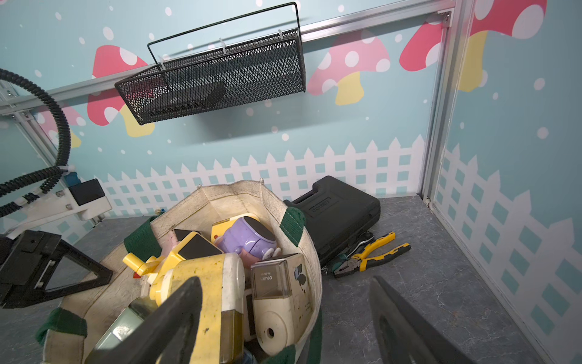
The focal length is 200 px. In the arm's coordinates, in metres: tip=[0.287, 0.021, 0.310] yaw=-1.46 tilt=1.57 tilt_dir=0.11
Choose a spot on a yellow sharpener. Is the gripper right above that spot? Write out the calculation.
Yellow sharpener: at (207, 283)
Where the gripper would land: below the image
Gap right in the image ≈ -0.084 m
Gap up in the image ≈ 0.061 m
Image right, in the arm's axes = (cos(yaw), sin(yaw)) = (cos(-1.46), sin(-1.46)) = (0.111, -0.994)
Image up, in the arm's axes = (-sin(yaw), cos(yaw)) = (0.994, 0.111)
Move = gap right × image right + gap up × image up = -0.084 × (0.111, -0.994) + 0.061 × (0.994, 0.111) = (0.051, 0.090) m
Goal = tip + move = (0.287, 0.021) + (0.051, 0.090) = (0.338, 0.111) m
Distance to move = √(0.051² + 0.090²) = 0.103 m
Lined up (within 0.02 m)? 0.103 ≥ 0.02, so no
